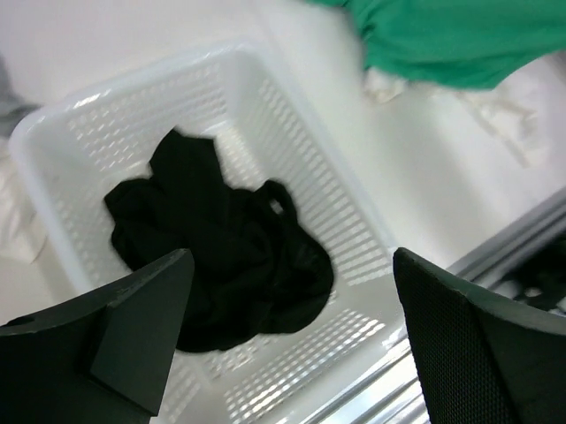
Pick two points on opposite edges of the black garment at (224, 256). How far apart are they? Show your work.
True size ≈ 23.2 cm
Endpoints: (156, 149), (273, 334)
Size in pixels = sqrt((273 - 156)^2 + (334 - 149)^2) = 219 px
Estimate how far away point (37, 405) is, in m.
0.065
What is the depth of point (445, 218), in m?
0.477
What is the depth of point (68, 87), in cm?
42.7
